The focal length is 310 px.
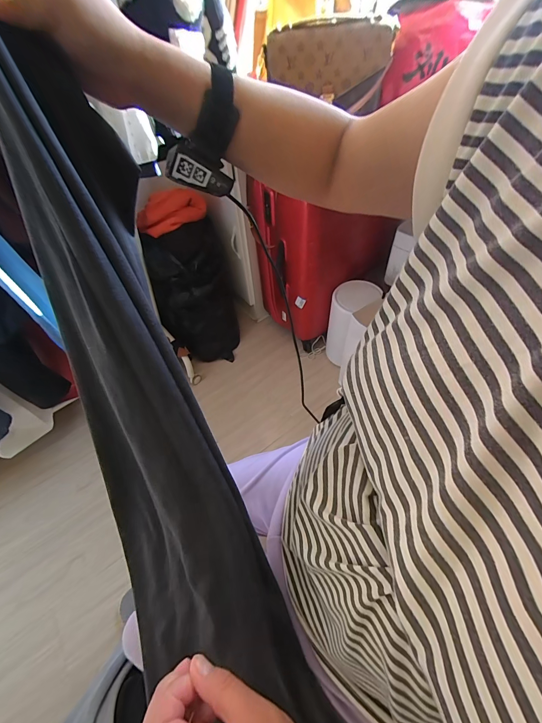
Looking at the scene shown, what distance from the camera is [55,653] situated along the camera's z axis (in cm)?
76.2

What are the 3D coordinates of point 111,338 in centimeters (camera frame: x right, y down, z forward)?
(-14.3, -2.0, 27.2)

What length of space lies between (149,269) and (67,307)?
81.4 centimetres

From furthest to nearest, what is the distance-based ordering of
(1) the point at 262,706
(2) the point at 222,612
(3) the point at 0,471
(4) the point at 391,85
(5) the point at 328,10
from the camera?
(3) the point at 0,471, (5) the point at 328,10, (4) the point at 391,85, (2) the point at 222,612, (1) the point at 262,706

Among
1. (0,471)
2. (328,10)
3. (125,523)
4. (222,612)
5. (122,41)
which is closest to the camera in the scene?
(122,41)

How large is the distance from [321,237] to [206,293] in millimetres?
477

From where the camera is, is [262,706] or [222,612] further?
[222,612]

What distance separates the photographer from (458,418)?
0.169 meters

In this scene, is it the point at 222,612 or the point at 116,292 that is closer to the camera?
the point at 116,292

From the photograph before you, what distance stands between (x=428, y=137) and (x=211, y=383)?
3.754ft

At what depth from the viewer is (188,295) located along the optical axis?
3.719 feet

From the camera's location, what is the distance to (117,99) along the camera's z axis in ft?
0.932

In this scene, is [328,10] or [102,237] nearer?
[102,237]

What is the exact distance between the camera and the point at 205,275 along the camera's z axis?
111.8 cm

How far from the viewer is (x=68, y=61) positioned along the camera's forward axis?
0.250 m

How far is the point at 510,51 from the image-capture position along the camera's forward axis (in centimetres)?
17.7

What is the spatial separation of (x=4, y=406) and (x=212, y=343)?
28.27 inches

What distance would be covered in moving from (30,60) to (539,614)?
46.5 cm

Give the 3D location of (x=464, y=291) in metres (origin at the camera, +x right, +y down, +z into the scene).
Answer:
(0.109, -0.040, 0.177)

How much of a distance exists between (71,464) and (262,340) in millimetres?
890

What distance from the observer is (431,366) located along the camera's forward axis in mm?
186

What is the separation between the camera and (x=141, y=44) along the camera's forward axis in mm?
259

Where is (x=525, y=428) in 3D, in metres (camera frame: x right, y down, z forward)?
(0.117, 0.031, 0.142)
